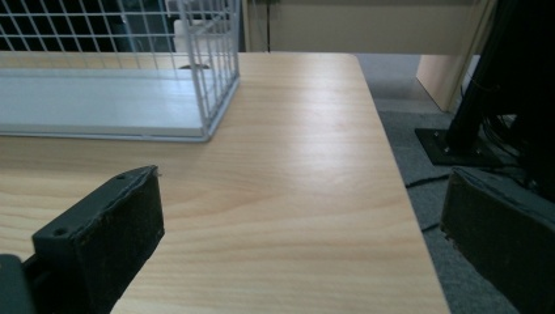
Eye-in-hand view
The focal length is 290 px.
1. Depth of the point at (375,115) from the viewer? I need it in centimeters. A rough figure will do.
29 centimeters
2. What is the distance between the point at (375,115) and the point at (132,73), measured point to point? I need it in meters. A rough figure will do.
0.31 meters
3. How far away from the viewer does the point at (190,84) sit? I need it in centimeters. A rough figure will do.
35 centimeters
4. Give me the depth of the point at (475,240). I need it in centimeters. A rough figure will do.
7 centimeters
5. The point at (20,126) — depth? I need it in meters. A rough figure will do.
0.28 meters
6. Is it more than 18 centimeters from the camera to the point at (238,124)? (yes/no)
Yes
